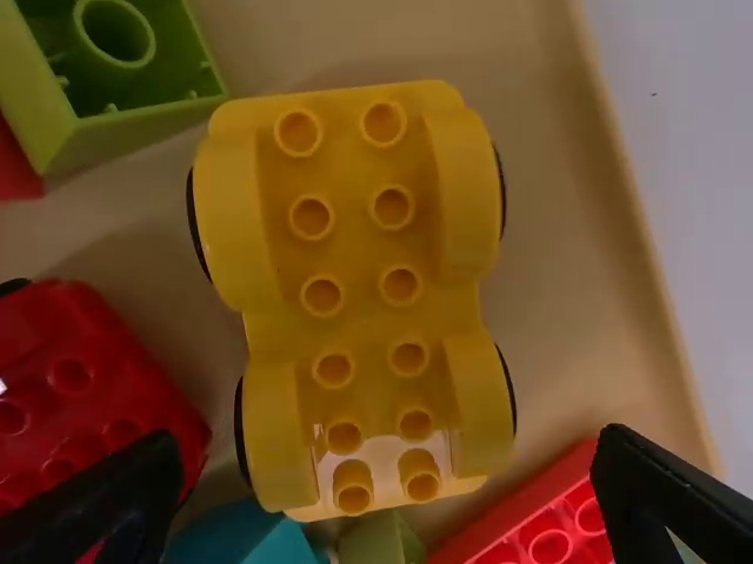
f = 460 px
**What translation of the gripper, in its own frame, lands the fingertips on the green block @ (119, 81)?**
It's 2.0 inches left, 2.7 inches up and 0.9 inches forward in the gripper's frame.

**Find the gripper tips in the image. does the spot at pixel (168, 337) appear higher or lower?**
In the image, the spot at pixel (168, 337) appears higher than the gripper tips.

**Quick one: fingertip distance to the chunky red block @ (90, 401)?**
2.6 inches away.

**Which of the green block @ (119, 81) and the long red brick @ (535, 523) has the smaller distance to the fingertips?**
The nearer one: the long red brick.

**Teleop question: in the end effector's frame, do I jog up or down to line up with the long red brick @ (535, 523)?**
Go down.

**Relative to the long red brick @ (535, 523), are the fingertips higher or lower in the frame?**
The fingertips are higher in the frame.

